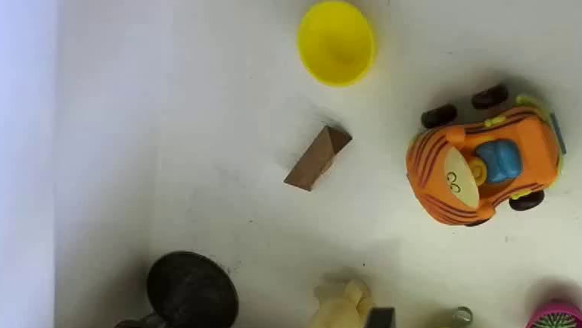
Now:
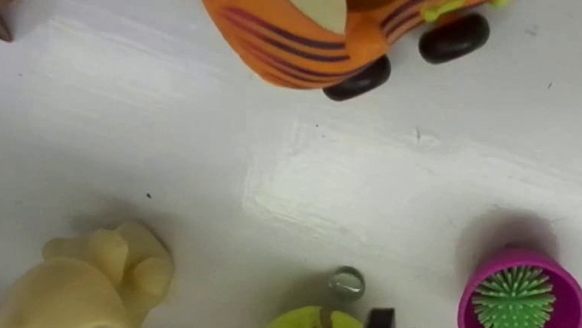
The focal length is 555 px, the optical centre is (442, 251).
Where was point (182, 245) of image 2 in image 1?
[377, 291]
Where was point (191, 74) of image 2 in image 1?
[394, 208]
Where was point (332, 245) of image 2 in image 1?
[457, 295]
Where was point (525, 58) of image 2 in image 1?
[563, 205]
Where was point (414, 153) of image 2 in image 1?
[503, 249]
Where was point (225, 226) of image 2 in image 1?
[401, 282]
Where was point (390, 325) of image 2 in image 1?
on the gripper
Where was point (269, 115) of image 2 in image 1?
[430, 228]
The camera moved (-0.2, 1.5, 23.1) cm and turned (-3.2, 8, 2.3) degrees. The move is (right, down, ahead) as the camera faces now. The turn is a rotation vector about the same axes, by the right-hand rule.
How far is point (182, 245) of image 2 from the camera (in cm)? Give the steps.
In image 1: (377, 291)
Lens distortion: small
With the camera's turn undone = (377, 291) rotated by (3.2, -8, -2.3) degrees = (298, 265)
Parallax in x = 298 − 182 = 116 px
Pixels from centre = 298 − 442 = -144 px
Depth = (focal length × move right − pixels from centre × move ahead) ÷ parallax = (555 × (-0.2) − (-144) × 23.1) ÷ 116 = (-111 − (-3326.4)) ÷ 116 = 3215.4 ÷ 116 = 27.7 cm
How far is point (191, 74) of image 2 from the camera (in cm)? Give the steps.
In image 1: (394, 208)
Lens distortion: small
With the camera's turn undone = (394, 208) rotated by (3.2, -8, -2.3) degrees = (312, 179)
Parallax in x = 312 − 191 = 121 px
Pixels from centre = 312 − 442 = -130 px
Depth = (focal length × move right − pixels from centre × move ahead) ÷ parallax = (555 × (-0.2) − (-130) × 23.1) ÷ 121 = (-111 − (-3003)) ÷ 121 = 2892 ÷ 121 = 23.9 cm
